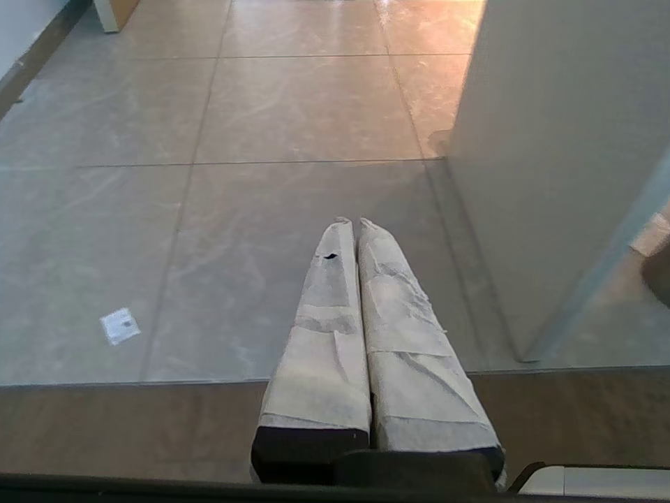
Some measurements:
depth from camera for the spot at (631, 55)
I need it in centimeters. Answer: I'd estimate 54.1 centimeters.
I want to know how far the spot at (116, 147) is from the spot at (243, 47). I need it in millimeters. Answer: Somewhere around 708 millimeters.
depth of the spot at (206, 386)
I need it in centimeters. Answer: The camera is 78.0 centimeters from the spot at (206, 386).
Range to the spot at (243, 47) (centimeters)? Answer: I'd estimate 169.1 centimeters.
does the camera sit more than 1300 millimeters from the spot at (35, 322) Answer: nope
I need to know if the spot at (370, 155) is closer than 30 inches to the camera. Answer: nope
